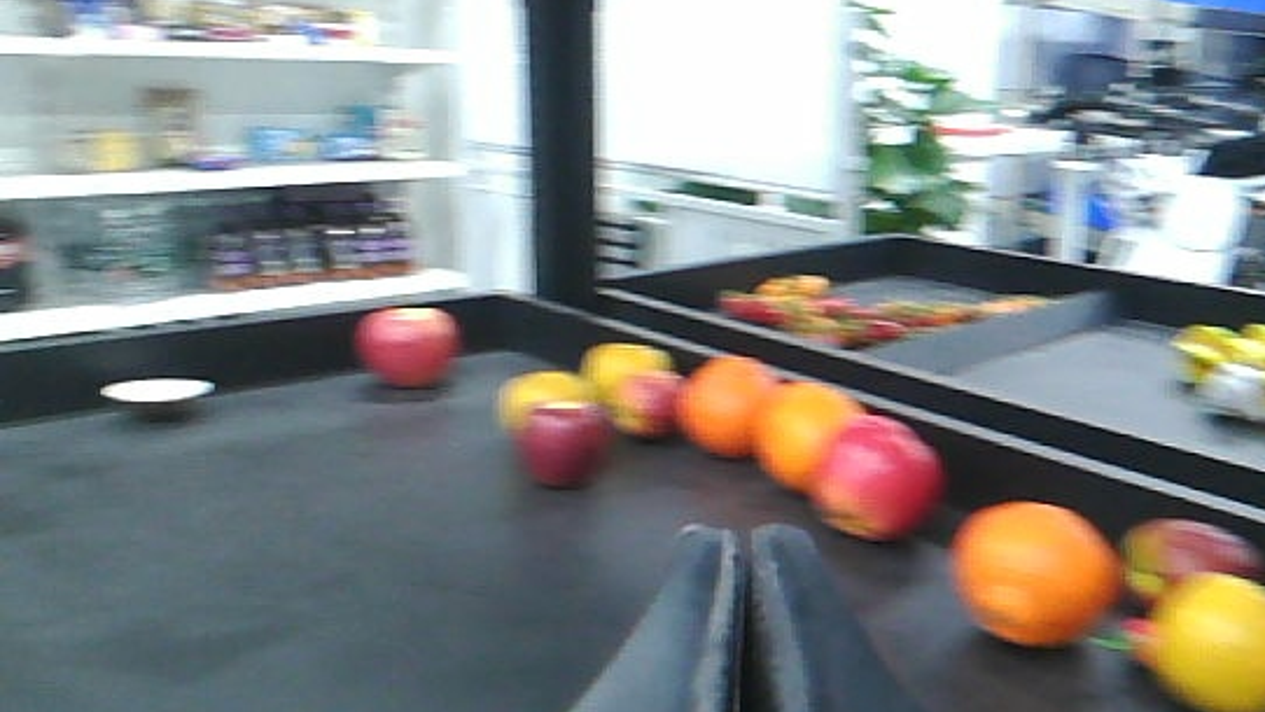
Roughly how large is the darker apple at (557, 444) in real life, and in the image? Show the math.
True size: about 7.4 cm
Endpoints: (519, 444), (607, 444)
Size in the image = 607 - 519 = 88 px
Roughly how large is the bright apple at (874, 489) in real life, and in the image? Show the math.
True size: about 9.2 cm
Endpoints: (851, 534), (909, 427)
Size in the image = sqrt((909 - 851)^2 + (534 - 427)^2) = 122 px
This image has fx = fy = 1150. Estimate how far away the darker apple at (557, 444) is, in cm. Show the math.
Distance from the camera = focal length * true size / size in the image = 1150 * 7.4 / 88 = 96.7 cm
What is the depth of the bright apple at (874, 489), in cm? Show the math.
Distance from the camera = focal length * true size / size in the image = 1150 * 9.2 / 122 = 86.7 cm
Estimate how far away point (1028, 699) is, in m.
0.675
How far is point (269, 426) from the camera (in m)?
1.096
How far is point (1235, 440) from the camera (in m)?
1.144
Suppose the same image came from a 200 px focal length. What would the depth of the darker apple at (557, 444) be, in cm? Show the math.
Distance from the camera = focal length * true size / size in the image = 200 * 7.4 / 88 = 16.8 cm
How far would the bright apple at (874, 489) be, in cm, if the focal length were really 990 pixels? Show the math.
Distance from the camera = focal length * true size / size in the image = 990 * 9.2 / 122 = 74.7 cm
